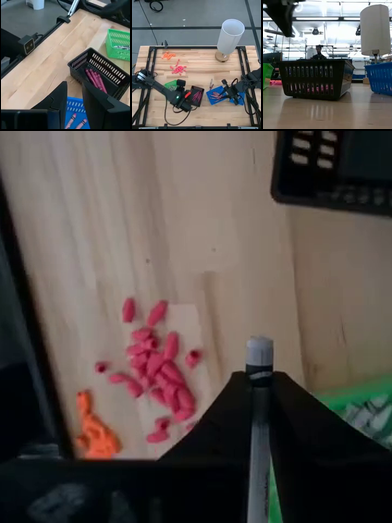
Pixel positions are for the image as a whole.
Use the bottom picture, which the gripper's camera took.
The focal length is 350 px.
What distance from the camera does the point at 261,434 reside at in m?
0.095

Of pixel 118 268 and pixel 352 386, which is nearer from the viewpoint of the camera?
pixel 352 386

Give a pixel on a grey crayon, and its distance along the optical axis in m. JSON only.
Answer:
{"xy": [257, 361], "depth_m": 0.100}

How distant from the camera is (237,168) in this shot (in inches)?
9.59

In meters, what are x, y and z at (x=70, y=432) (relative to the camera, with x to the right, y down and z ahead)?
(-0.177, 0.149, 0.514)

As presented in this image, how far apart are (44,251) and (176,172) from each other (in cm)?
23.2

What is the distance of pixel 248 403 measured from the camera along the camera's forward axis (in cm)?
8.1

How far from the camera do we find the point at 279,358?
0.260 metres

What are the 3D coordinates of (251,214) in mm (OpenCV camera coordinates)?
(39, -79, 246)

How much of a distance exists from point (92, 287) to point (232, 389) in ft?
1.081

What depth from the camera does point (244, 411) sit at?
3.03 inches

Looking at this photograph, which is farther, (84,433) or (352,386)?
(84,433)

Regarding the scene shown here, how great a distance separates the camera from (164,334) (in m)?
0.335

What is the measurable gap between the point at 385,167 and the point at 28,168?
38.3 cm

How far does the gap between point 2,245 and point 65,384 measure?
0.636 feet

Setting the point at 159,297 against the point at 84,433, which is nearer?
the point at 159,297

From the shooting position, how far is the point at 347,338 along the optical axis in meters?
0.222

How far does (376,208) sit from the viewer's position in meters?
0.149
